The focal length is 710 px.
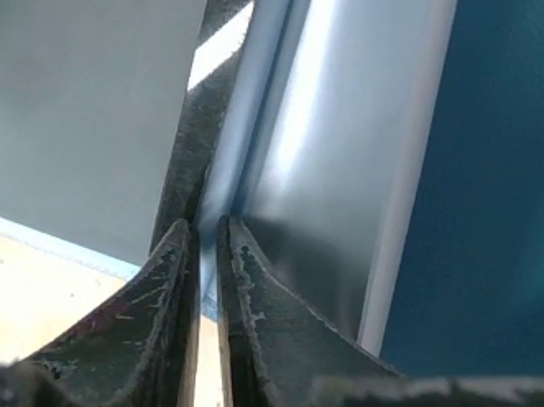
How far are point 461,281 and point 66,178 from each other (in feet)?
0.27

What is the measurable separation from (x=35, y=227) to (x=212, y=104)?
53 millimetres

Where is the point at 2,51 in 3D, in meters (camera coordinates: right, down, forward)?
(-0.054, -0.030, 0.138)

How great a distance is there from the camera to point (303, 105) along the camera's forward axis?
12.7 centimetres

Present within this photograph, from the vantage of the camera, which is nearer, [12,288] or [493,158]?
[493,158]

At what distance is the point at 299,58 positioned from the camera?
12.5 cm

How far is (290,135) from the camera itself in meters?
0.13

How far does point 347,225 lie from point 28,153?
6.9cm

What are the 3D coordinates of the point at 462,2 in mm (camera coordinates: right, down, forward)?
(31, -33, 114)

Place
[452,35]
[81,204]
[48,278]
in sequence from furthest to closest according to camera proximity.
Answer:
[48,278] > [81,204] > [452,35]

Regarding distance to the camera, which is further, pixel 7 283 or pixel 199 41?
pixel 7 283

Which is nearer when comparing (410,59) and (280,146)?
(410,59)

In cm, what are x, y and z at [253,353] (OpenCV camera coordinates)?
(-0.2, 1.7, 8.3)

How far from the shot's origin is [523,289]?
0.424ft

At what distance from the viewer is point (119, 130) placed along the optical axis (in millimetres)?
139

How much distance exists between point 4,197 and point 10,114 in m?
0.02

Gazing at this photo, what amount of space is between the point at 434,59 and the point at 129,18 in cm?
5.6

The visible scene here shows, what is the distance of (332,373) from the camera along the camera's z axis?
0.251 ft

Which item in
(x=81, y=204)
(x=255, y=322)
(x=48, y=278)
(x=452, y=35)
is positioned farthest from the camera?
(x=48, y=278)

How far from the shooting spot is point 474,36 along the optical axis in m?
0.12

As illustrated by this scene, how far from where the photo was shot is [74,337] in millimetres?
86

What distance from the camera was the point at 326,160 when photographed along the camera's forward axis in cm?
12.7

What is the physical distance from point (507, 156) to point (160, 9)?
6.6 centimetres
